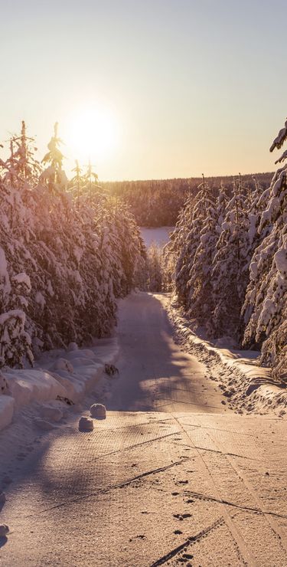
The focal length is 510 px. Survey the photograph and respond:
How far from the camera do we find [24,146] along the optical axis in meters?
18.6

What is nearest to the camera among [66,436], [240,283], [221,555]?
[221,555]

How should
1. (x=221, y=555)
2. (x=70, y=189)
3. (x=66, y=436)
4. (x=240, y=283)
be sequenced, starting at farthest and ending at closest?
(x=70, y=189) > (x=240, y=283) > (x=66, y=436) > (x=221, y=555)

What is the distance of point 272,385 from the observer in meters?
11.7

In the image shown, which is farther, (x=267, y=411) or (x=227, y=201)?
(x=227, y=201)

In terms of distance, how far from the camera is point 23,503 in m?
4.70

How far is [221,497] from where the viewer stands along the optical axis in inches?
189

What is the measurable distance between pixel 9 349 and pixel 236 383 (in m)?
5.98

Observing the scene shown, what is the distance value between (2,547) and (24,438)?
283 centimetres

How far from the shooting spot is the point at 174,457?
5.99m

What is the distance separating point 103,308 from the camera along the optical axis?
2469 centimetres

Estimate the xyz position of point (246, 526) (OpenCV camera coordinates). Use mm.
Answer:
(847, 2000, 4246)

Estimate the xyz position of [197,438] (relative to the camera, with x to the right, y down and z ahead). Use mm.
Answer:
(717, 2076, 6887)

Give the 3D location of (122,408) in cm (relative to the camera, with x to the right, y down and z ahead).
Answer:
(-47, 284, 1176)

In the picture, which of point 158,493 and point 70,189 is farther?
point 70,189

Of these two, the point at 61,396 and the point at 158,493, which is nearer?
the point at 158,493

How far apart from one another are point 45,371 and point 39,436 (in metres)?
3.75

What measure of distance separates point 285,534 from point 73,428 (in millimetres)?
3997

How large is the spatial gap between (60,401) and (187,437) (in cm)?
324

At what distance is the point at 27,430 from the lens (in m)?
7.06

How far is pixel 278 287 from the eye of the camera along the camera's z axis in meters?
8.99

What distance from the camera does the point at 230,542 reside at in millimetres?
3971

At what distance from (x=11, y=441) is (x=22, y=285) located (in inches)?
238
